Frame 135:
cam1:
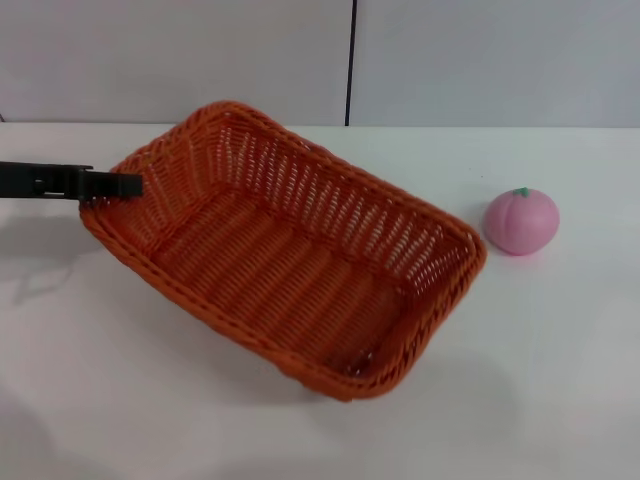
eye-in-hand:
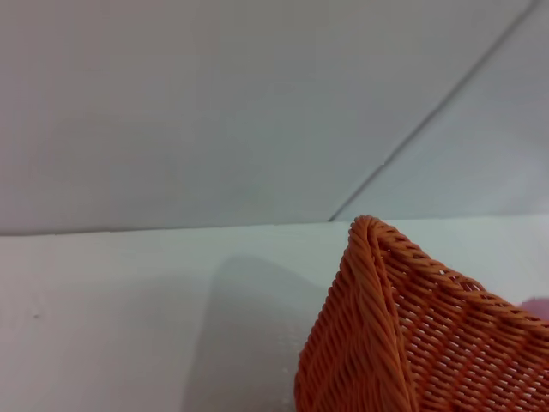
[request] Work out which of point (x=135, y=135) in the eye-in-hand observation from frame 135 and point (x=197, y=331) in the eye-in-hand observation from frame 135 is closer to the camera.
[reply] The nearer one is point (x=135, y=135) in the eye-in-hand observation from frame 135.
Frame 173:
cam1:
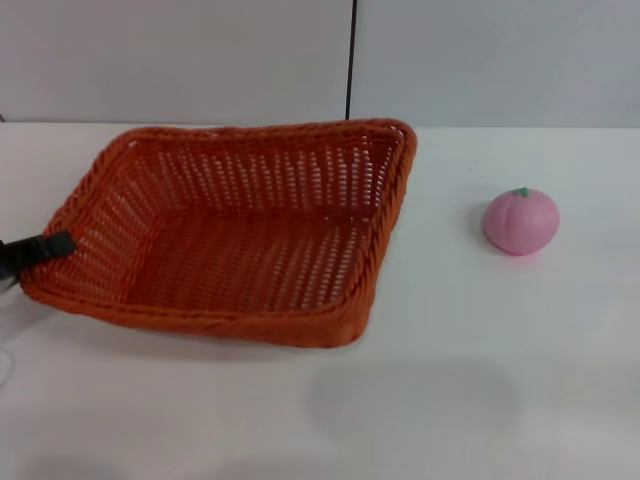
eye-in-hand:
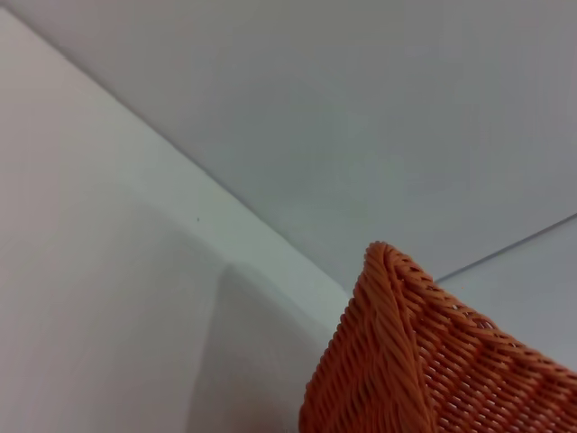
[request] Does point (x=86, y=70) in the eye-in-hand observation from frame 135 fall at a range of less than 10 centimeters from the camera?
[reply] No.
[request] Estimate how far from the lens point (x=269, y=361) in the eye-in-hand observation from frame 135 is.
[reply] That's 33.3 centimeters.
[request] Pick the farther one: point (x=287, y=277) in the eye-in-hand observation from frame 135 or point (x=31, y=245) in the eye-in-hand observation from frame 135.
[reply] Point (x=287, y=277) in the eye-in-hand observation from frame 135 is farther.
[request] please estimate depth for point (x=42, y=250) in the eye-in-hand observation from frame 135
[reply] I'd say 30.6 centimeters.
